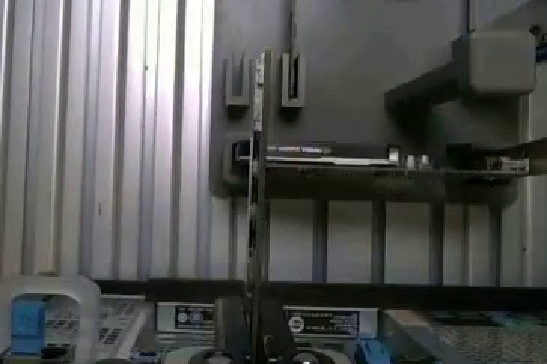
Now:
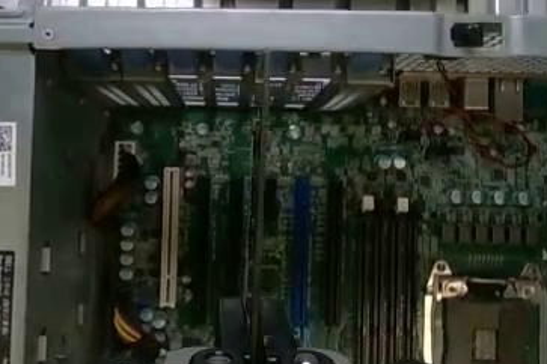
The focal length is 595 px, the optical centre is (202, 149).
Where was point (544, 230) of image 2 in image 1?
out of view
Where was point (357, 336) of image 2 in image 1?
out of view
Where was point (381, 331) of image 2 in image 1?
out of view
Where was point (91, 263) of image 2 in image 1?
out of view
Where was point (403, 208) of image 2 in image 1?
out of view
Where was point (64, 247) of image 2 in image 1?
out of view
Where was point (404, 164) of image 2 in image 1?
out of view
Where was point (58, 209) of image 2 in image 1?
out of view
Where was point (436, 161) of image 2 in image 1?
out of view
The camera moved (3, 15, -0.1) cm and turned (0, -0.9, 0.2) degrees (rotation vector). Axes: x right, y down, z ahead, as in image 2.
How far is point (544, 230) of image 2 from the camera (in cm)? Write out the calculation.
Match in image 1: out of view, so can't triangulate
Depth by eye ≈ 36.9 cm
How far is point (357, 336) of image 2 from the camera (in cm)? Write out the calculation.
Match in image 1: out of view, so can't triangulate
Depth by eye ≈ 36.8 cm
